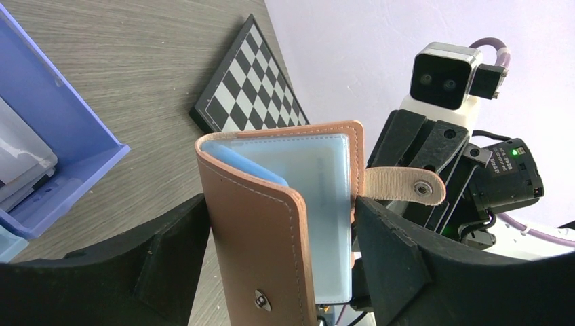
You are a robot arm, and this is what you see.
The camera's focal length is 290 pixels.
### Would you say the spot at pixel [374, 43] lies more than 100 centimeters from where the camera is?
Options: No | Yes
No

